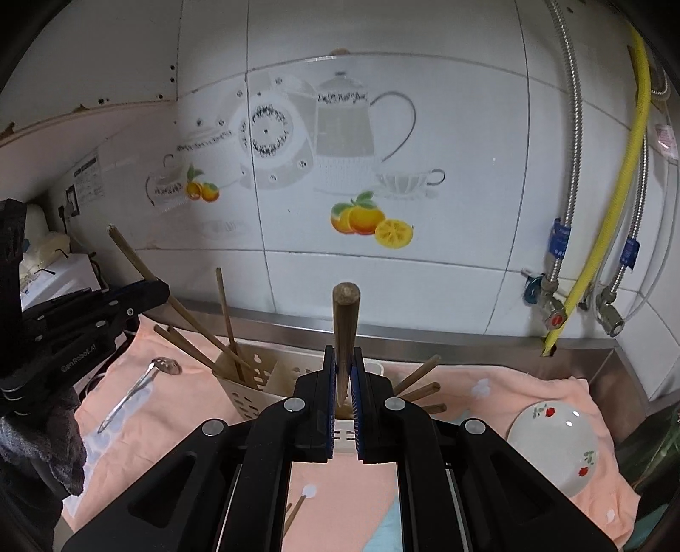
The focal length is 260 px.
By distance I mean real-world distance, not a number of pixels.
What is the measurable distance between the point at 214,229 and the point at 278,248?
4.29 inches

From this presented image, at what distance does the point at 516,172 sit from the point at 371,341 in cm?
29.4

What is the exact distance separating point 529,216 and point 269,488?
13.50 inches

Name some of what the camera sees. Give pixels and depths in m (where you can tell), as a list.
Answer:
- loose chopstick (295, 512): 0.238 m
- metal spoon (136, 387): 0.369 m
- peach cloth (162, 429): 0.313 m
- holder (251, 382)

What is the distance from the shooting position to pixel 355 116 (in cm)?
23.7

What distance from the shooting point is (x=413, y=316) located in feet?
1.182

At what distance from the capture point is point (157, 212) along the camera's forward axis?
35.9 cm

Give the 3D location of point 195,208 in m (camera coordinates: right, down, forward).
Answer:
(-0.217, -0.122, 0.340)

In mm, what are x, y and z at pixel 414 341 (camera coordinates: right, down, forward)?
(106, 74, 354)

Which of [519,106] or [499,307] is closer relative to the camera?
[519,106]

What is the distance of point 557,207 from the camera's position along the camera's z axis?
0.226 meters

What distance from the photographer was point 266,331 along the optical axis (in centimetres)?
40.3

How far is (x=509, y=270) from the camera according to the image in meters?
0.289

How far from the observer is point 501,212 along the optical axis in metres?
0.254

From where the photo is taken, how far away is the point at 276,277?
37.6 cm

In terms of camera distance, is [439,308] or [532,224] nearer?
[532,224]

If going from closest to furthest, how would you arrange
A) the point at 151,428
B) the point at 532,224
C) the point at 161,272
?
the point at 532,224
the point at 151,428
the point at 161,272

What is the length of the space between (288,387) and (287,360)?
4.8 cm
